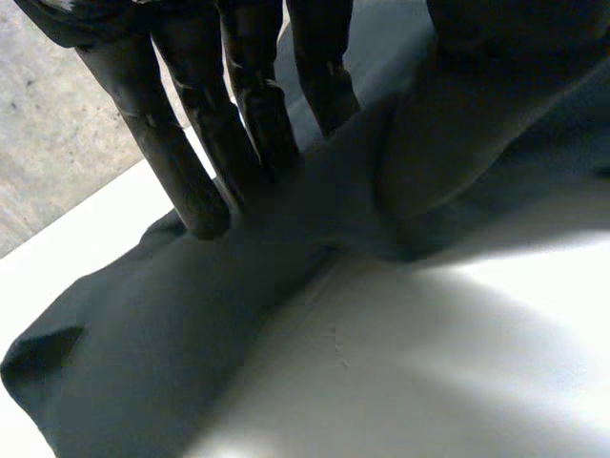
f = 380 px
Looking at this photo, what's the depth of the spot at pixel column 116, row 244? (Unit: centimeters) 39.8 centimeters
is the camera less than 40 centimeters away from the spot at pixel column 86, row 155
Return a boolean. False
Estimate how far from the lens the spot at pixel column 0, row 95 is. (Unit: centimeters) 49.9 centimeters
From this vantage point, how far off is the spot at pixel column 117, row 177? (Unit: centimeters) 60.2 centimeters
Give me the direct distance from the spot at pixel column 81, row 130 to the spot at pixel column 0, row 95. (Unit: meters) 0.100 meters
